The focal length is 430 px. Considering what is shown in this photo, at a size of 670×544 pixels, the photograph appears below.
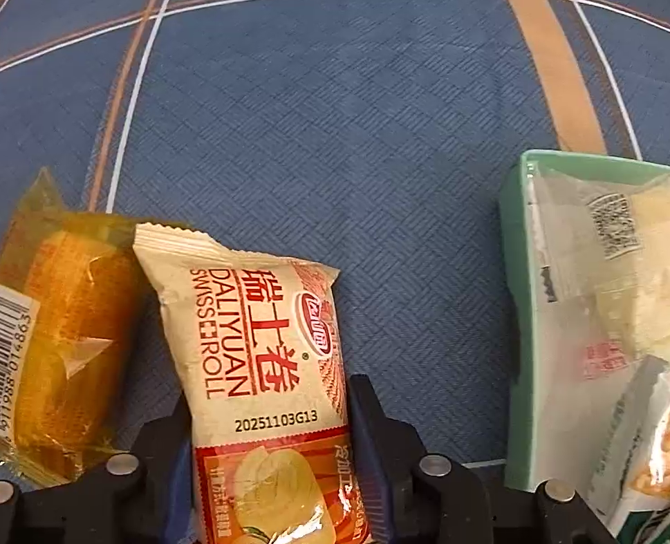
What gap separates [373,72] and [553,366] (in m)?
0.136

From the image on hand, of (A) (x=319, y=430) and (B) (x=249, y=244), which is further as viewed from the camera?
(B) (x=249, y=244)

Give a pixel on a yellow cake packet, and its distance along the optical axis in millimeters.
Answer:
[59, 332], 102 millimeters

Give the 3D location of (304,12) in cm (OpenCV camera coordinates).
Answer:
(-1.1, -13.1, 18.6)

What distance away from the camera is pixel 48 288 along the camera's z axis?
10.2 cm

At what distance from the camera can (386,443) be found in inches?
3.45

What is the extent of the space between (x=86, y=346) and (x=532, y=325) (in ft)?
0.420

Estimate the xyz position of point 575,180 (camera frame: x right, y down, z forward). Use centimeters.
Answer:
(7.7, -2.8, 11.8)

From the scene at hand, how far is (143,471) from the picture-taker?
0.070 metres

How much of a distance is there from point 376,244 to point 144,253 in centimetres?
7.8

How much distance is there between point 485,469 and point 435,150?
11.6 centimetres

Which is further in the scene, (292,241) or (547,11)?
(547,11)

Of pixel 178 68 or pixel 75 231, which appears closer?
pixel 75 231

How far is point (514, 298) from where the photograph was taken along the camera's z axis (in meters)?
0.128

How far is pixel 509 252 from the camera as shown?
135mm

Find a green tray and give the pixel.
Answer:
(515, 339)

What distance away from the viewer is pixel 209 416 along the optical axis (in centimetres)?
9.2

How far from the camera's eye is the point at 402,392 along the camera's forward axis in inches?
5.21

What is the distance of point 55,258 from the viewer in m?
0.105
